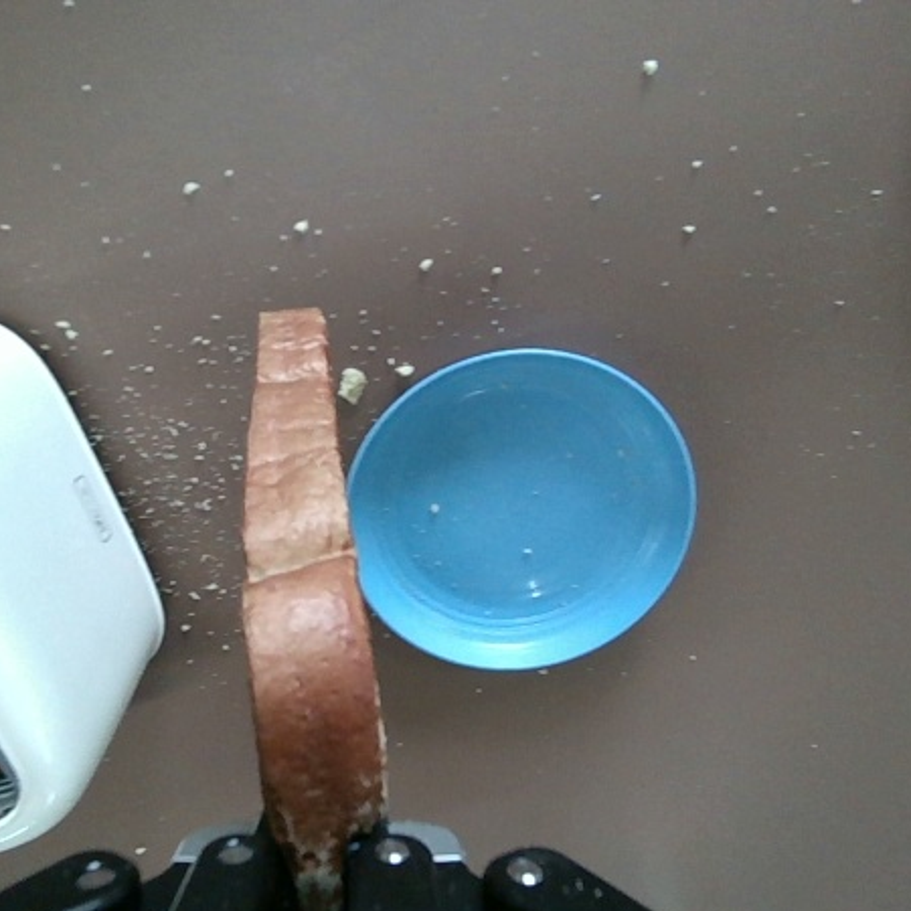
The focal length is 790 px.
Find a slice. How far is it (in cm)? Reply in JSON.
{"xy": [320, 739], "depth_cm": 11.0}
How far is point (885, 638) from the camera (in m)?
0.502
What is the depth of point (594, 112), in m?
0.379
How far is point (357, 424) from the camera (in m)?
0.441
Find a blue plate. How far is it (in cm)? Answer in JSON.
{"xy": [523, 490], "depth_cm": 45.1}
